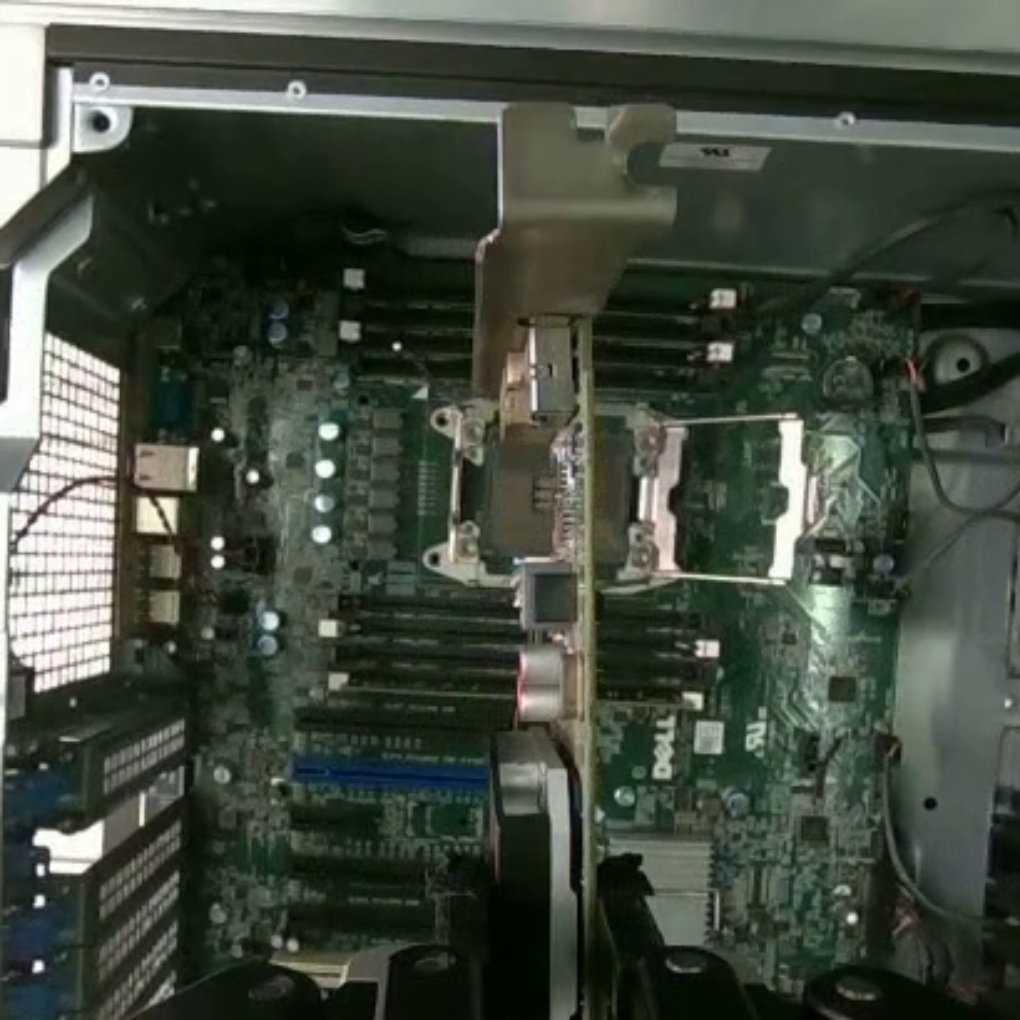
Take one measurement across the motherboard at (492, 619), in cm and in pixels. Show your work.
Actual span ~ 30.2 cm
Endpoints: (137, 605), (895, 636)
Apparent span = sqrt((895 - 137)**2 + (636 - 605)**2) = 759 px
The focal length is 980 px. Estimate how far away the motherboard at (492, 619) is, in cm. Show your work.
Distance from the camera = focal length * actual span / apparent span = 980 * 30.2 / 759 = 39.0 cm
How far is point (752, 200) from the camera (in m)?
0.306
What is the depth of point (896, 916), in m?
0.400
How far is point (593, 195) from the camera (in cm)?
12.2
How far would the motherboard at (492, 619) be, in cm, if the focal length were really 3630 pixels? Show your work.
Distance from the camera = focal length * actual span / apparent span = 3630 * 30.2 / 759 = 144.4 cm
